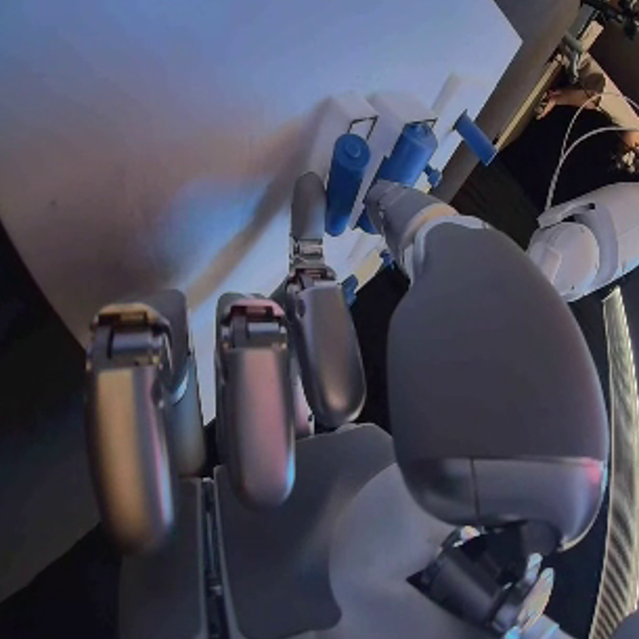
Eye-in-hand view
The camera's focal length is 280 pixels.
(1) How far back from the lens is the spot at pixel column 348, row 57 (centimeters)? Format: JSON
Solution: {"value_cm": 8.5}
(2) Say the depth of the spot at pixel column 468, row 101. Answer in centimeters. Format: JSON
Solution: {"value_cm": 18.5}
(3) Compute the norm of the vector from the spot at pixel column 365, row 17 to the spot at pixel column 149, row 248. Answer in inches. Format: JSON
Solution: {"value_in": 3.9}
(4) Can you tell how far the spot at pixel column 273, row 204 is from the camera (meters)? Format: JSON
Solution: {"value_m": 0.122}
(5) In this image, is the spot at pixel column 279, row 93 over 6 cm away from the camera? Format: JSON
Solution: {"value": true}
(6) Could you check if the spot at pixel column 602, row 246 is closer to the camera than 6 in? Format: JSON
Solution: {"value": false}
